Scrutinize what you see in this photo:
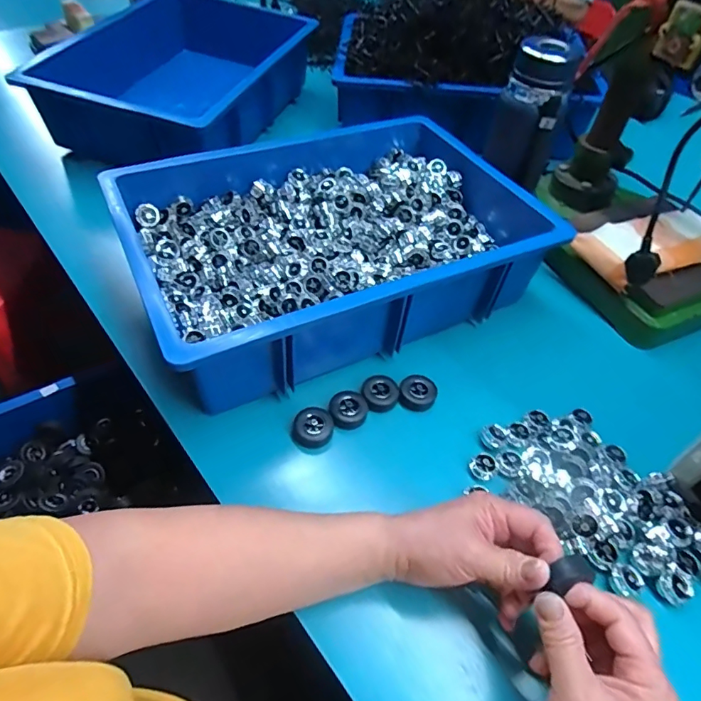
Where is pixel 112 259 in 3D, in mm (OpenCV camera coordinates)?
(-366, -140, 732)

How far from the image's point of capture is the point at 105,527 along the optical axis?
0.318 meters

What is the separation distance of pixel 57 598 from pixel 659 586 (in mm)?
430

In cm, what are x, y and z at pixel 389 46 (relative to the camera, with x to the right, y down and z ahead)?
(6.7, -52.3, 81.7)

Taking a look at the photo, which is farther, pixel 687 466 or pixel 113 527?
pixel 687 466

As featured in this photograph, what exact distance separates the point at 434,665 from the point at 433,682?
1.0 cm

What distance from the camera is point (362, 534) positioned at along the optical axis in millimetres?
345

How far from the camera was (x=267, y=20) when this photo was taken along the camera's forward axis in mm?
1170

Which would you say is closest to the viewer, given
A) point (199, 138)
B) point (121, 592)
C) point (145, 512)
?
point (121, 592)

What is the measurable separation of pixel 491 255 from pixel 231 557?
36.8cm

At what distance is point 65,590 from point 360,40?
3.050 feet

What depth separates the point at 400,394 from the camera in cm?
48.3

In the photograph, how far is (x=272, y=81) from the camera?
851 mm

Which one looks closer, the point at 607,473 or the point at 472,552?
the point at 472,552

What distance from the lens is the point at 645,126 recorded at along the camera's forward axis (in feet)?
3.302

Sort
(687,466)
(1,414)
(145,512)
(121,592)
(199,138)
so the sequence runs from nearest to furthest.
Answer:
(121,592)
(145,512)
(687,466)
(1,414)
(199,138)

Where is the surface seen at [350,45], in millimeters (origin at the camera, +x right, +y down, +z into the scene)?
(1, -552, 861)

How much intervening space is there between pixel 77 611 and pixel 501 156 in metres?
0.636

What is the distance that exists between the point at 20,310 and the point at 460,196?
110.7cm

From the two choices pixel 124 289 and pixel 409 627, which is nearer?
pixel 409 627

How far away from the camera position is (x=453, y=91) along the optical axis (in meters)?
0.785

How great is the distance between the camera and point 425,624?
353mm

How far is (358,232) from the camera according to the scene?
2.015ft
